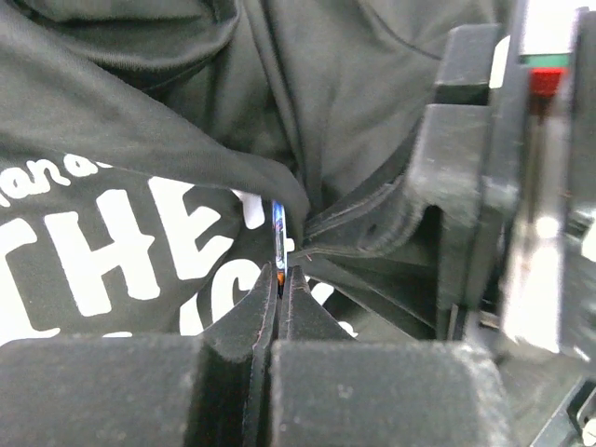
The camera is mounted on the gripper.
viewer distance to the spot at x=283, y=191 ... 137 mm.
range delta the spot at x=364, y=316 minus the spot at x=283, y=377 ... 172 mm.
far object the spot at x=345, y=378 vs the spot at x=196, y=248 ... The spot at x=196, y=248.
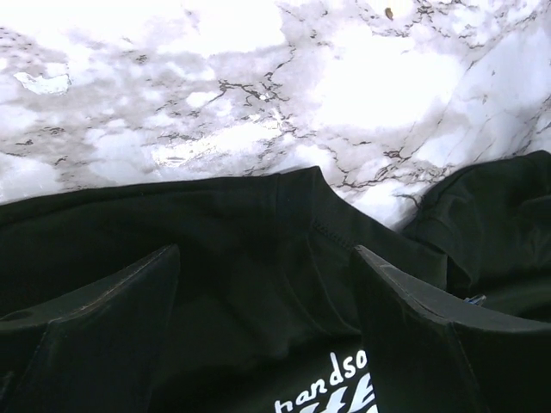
viewer distance to the spot at x=297, y=36 ... 168 mm.
far object the spot at x=141, y=214 vs the spot at x=97, y=370 ... The spot at x=141, y=214.
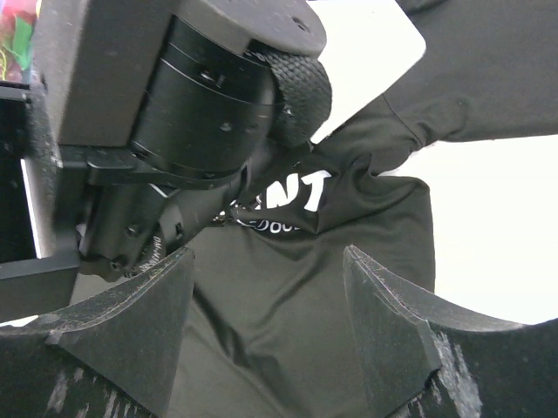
viewer distance to the spot at x=222, y=71 ... 89 mm.
far object the spot at x=543, y=57 vs the spot at x=139, y=178 ... The spot at x=543, y=57.
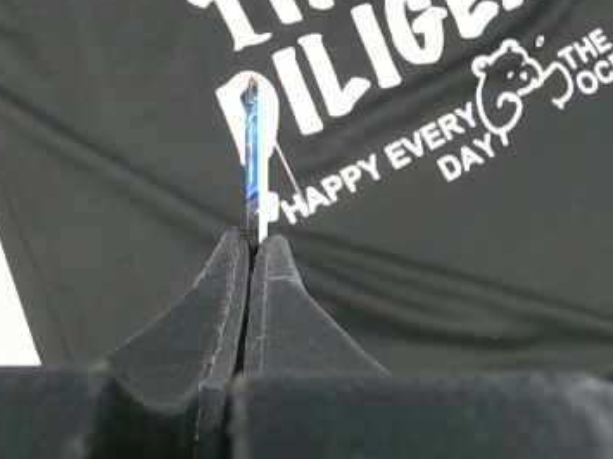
viewer distance to the spot at x=121, y=264 ... 330 mm.
far object the spot at x=401, y=180 vs the spot at x=296, y=302 ... The spot at x=401, y=180.
